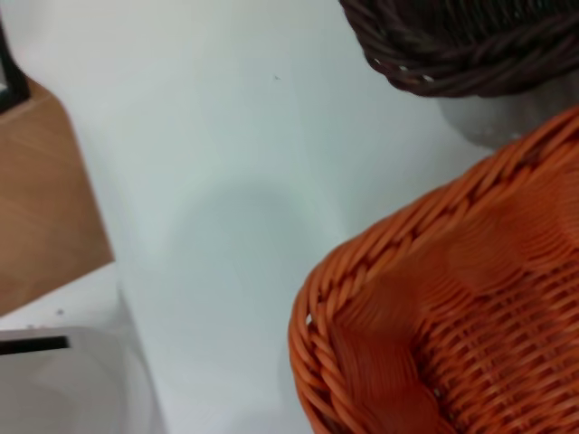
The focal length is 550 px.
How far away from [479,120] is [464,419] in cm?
13.9

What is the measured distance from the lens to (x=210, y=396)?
0.278 meters

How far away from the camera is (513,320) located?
0.791 feet

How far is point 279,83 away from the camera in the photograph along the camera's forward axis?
0.973 feet

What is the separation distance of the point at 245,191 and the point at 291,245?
39mm

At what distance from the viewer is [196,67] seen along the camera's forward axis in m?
0.310

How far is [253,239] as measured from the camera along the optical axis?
0.285m

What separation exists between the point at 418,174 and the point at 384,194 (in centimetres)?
1.9

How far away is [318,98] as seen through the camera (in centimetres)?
29.0

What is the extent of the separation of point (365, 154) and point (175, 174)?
10.5cm

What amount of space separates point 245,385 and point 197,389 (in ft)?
0.084

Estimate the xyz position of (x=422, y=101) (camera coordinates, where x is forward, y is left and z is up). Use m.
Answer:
(0.275, -0.064, 0.058)

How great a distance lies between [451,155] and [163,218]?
15.5cm

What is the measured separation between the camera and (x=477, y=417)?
0.782 ft

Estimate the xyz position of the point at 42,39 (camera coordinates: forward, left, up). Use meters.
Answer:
(0.339, 0.155, 0.110)

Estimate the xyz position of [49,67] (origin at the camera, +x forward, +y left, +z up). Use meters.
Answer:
(0.334, 0.149, 0.091)

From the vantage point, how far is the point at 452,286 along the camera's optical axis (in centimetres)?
23.9

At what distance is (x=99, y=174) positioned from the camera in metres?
0.314
